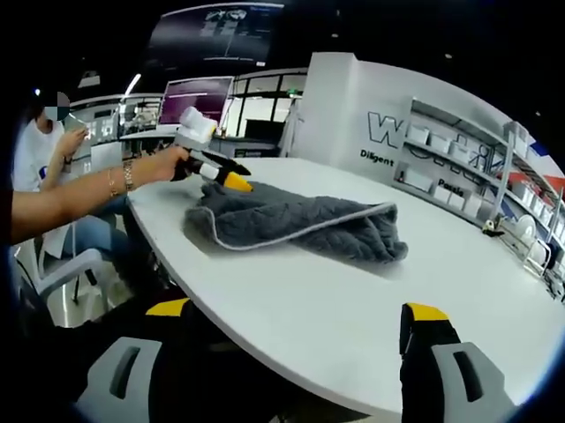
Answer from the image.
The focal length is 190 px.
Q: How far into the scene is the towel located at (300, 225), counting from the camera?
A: Approximately 252 millimeters
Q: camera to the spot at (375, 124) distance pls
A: Approximately 2349 millimeters
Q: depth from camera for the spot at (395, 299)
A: Approximately 189 millimeters
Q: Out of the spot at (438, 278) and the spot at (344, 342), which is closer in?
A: The spot at (344, 342)
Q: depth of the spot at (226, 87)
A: Approximately 580 millimeters
